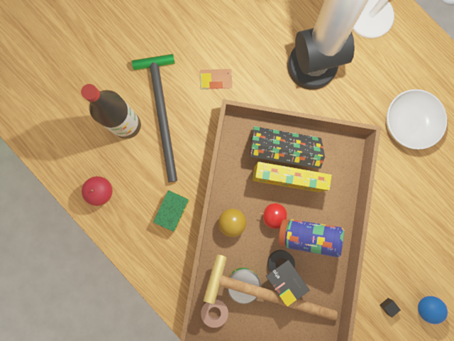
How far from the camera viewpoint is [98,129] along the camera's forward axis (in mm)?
1022

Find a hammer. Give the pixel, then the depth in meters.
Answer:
(257, 291), 0.926 meters

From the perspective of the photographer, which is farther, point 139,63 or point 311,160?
point 139,63

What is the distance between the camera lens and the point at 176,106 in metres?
1.032

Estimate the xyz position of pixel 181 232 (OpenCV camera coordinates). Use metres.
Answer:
(-0.118, 0.160, 1.003)

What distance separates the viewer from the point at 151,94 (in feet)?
3.390

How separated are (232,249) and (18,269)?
1287mm

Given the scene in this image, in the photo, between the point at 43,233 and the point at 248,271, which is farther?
the point at 43,233

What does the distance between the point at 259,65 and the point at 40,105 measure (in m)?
0.591

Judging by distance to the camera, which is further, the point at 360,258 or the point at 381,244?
the point at 381,244

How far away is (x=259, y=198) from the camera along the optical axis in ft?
3.321

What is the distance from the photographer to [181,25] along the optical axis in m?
1.052

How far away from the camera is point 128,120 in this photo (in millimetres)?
898

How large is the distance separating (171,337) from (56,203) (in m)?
0.820

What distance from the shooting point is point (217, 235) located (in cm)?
100.1

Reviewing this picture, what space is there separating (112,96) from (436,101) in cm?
80.6

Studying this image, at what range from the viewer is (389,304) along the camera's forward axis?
0.969 meters

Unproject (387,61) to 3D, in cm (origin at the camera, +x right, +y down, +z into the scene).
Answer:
(43.8, -29.7, 105.6)
